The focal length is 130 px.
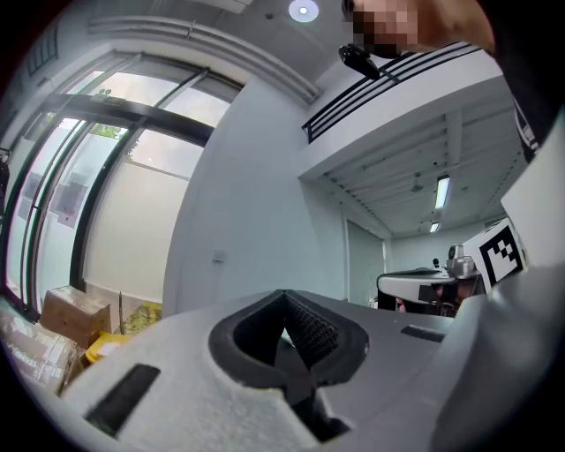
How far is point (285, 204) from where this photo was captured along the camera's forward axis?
4.943 feet

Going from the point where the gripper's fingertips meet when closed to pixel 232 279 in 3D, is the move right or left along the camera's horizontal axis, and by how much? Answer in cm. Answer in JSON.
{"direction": "left", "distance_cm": 40.6}

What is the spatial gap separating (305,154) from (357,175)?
0.922m

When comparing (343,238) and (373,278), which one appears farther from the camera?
(373,278)

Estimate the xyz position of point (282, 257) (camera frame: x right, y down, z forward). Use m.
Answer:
(0.000, 0.343, 1.316)

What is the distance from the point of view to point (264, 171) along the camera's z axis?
1.418m

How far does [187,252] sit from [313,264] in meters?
1.330

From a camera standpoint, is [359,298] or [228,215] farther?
[359,298]

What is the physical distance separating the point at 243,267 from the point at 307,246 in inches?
32.18

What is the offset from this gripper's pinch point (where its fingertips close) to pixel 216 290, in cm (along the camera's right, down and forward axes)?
(-50.6, 45.5, 78.0)

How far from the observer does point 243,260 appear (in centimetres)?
107.8

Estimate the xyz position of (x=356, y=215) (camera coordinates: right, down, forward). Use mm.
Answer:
(1673, -174, 2756)

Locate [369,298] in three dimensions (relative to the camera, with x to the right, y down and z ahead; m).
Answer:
(2.008, 1.734, 2.477)

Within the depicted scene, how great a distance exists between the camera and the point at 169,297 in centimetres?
66.5

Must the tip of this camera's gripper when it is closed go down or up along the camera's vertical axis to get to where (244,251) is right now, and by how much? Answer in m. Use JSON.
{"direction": "down", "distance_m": 0.186}

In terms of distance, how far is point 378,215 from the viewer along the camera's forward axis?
315.8 cm

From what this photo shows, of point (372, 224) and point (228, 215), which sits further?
point (372, 224)

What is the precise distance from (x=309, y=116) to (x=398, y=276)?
132.75 inches

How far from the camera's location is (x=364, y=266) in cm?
259.4

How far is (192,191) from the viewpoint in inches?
36.61

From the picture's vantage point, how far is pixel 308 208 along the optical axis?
1.737m

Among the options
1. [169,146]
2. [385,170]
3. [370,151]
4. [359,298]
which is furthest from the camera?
[359,298]

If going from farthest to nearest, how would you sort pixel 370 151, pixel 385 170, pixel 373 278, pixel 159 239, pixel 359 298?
pixel 373 278
pixel 359 298
pixel 385 170
pixel 370 151
pixel 159 239

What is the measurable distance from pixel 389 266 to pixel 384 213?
2184mm

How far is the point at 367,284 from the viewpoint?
252.9cm

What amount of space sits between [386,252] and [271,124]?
5087mm

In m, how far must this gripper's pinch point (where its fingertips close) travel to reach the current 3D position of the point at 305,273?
1.446
